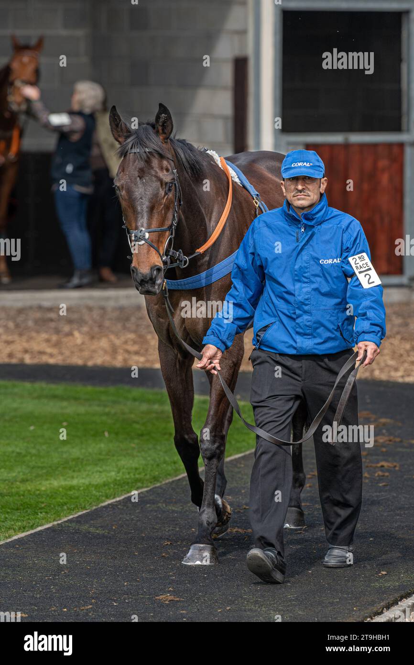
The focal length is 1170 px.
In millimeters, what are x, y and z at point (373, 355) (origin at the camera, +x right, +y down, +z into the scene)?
(737, 103, 5199)

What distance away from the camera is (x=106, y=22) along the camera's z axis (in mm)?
18203

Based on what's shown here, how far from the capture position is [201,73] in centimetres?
1789

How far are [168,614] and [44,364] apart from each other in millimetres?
7473

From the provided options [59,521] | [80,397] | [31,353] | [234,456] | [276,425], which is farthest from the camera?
[31,353]

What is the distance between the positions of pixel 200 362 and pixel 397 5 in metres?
11.4

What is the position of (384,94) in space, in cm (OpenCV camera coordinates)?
(242, -323, 1595)

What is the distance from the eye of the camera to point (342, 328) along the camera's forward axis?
5457mm

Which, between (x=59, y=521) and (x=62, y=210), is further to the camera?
(x=62, y=210)

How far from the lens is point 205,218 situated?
6277mm

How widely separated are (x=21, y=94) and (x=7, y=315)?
9.43 ft

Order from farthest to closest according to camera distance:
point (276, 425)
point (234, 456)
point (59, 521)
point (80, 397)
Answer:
point (80, 397) > point (234, 456) > point (59, 521) > point (276, 425)

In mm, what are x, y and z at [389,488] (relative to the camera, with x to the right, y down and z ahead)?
(1134, 971, 7289)

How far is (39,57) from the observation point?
18.5 meters

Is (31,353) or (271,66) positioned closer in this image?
(31,353)

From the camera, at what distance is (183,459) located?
258 inches

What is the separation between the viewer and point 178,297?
20.5 ft

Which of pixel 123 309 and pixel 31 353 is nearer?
pixel 31 353

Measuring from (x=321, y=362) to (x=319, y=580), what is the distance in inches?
39.8

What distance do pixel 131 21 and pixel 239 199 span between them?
39.3 feet

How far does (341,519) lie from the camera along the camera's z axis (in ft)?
18.5

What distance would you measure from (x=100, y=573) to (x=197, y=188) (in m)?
2.07

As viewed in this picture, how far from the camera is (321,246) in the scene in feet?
17.7
